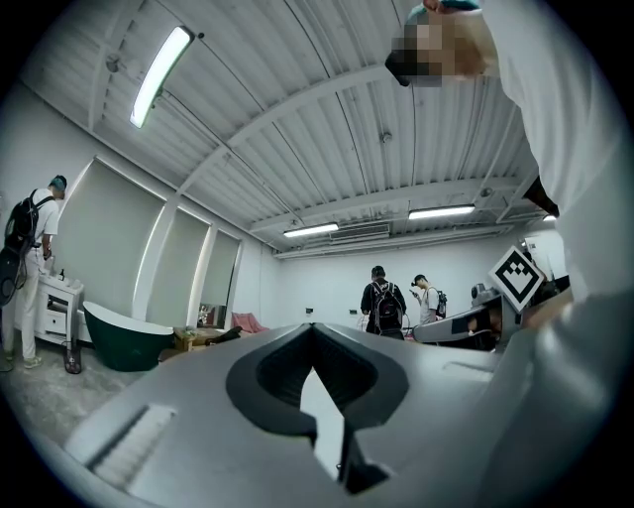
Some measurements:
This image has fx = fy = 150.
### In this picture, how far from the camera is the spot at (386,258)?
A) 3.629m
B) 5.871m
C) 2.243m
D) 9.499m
A

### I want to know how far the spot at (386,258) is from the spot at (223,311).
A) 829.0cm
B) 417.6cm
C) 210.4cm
B

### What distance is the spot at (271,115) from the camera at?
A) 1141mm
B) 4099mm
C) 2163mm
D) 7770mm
A

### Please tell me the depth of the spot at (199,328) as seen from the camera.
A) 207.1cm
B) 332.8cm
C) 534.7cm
A

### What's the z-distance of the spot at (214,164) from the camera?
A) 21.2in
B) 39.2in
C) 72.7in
C

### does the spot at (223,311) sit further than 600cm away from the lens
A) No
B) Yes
A

